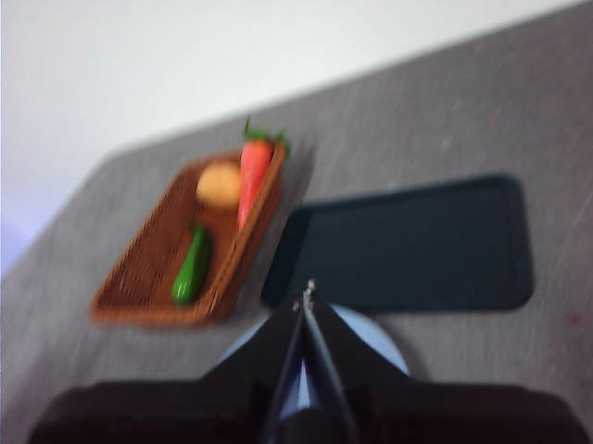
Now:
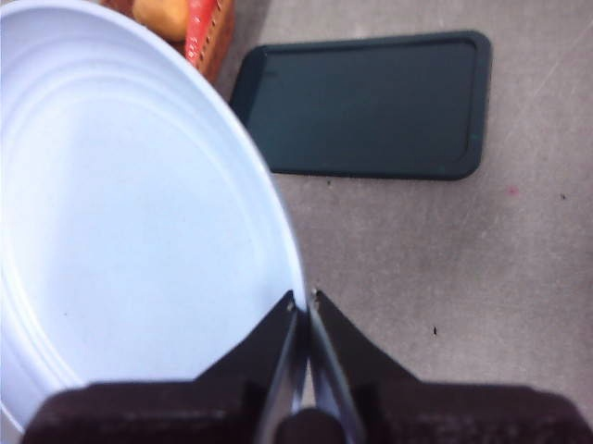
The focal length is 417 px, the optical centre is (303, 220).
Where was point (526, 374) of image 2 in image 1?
out of view
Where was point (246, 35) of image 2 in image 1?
[292, 199]
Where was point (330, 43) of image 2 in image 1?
[366, 196]
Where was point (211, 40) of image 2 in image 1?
[261, 200]
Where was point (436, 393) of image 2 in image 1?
on the gripper
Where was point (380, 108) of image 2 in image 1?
[419, 247]
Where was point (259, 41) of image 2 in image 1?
[303, 202]
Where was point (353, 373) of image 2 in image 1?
on the gripper
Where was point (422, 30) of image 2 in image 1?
[450, 179]
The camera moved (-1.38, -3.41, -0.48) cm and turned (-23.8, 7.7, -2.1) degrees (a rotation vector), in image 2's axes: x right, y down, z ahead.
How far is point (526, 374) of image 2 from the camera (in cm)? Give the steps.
Same point in image 1: out of view, so can't triangulate
Depth ≈ 29.6 cm
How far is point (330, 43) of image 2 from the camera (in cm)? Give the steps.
Same point in image 1: (366, 196)
Lens distortion: small
Corrected for the turn = (366, 196) rotated by (23.8, -7.7, 2.1) degrees = (317, 10)
Shift in y = 10 − 43 = -33 px
Pixels from centre = 10 − 220 = -210 px
Depth = (focal length × move down − pixels from centre × move ahead) ÷ shift = (417 × (-3.41) − (-210) × (-0.48)) ÷ (-33) = (-1421.97 − 100.8) ÷ (-33) = -1522.77 ÷ (-33) = 46.1 cm
